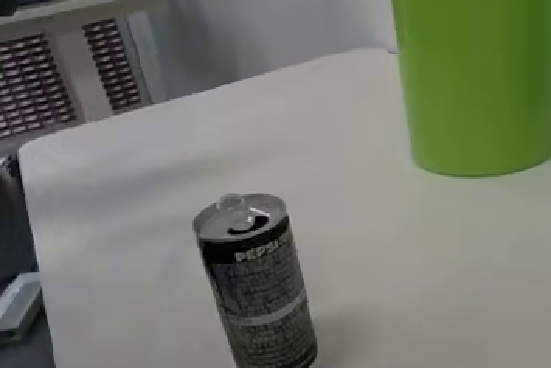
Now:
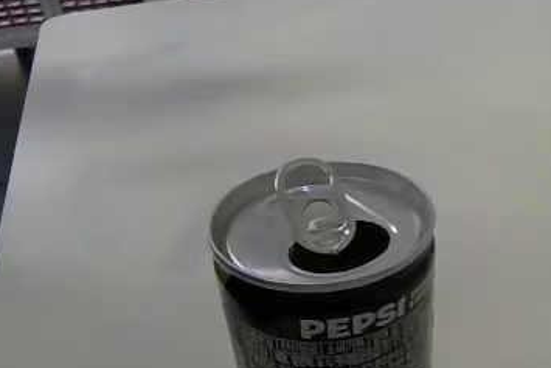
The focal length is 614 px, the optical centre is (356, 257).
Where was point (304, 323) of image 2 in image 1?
[237, 254]
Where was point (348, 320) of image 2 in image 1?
[254, 250]
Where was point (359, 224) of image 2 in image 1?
[255, 217]
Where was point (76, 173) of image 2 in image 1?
[83, 245]
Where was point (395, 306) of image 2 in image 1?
[273, 243]
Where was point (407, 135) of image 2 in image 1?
[303, 187]
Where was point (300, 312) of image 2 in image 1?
[234, 250]
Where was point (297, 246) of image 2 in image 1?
[230, 229]
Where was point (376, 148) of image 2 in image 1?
[283, 198]
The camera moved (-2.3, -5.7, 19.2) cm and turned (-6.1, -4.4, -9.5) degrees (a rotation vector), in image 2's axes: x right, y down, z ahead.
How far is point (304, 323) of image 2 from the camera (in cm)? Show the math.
In image 1: (237, 254)
Lens distortion: small
Without the rotation = (237, 254) rotated by (6.1, 4.4, 9.5) degrees = (292, 173)
Disparity in y = 173 - 323 = -150 px
Pixels from centre = 173 - 257 = -84 px
Depth = (focal length × move down - pixels from centre × move ahead) / disparity = (614 × (-5.7) - (-84) × 19.2) / (-150) = (-3499.8 - (-1612.8)) / (-150) = -1887 / (-150) = 12.6 cm
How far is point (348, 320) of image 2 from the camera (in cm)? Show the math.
In image 1: (254, 250)
Lens distortion: small
Without the rotation = (254, 250) rotated by (6.1, 4.4, 9.5) degrees = (309, 172)
Disparity in y = 172 - 320 = -148 px
Pixels from centre = 172 - 257 = -85 px
Depth = (focal length × move down - pixels from centre × move ahead) / disparity = (614 × (-5.7) - (-85) × 19.2) / (-148) = (-3499.8 - (-1632)) / (-148) = -1867.8 / (-148) = 12.6 cm
